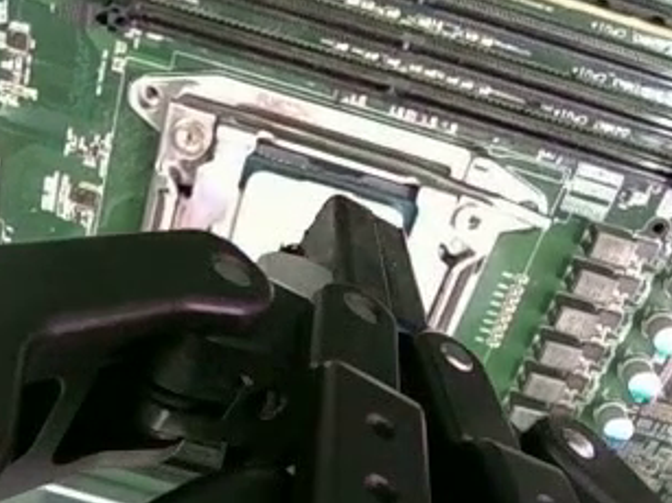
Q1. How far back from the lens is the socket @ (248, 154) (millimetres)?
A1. 203mm.

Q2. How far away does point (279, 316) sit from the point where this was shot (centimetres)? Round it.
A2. 12cm.

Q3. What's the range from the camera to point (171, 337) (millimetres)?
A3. 102mm.

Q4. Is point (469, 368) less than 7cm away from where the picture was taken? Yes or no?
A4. No.

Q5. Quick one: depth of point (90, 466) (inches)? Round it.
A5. 4in.

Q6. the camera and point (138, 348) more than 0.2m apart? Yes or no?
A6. No.

